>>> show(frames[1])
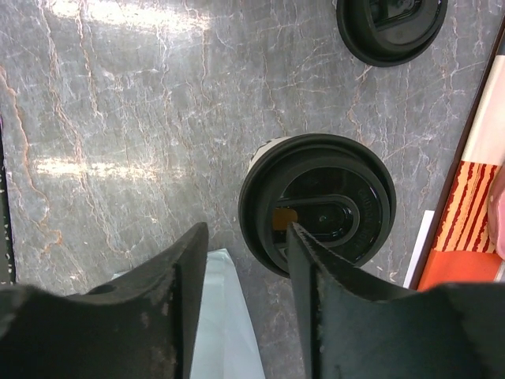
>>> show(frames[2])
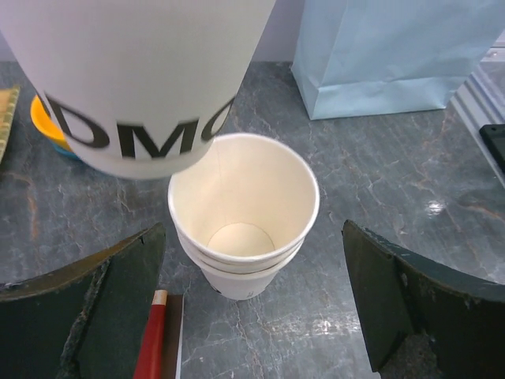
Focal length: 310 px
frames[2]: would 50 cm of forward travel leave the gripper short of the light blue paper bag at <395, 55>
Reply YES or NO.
NO
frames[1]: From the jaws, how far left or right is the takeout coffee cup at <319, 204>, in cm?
right 3.9
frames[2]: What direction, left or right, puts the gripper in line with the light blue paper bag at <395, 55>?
right
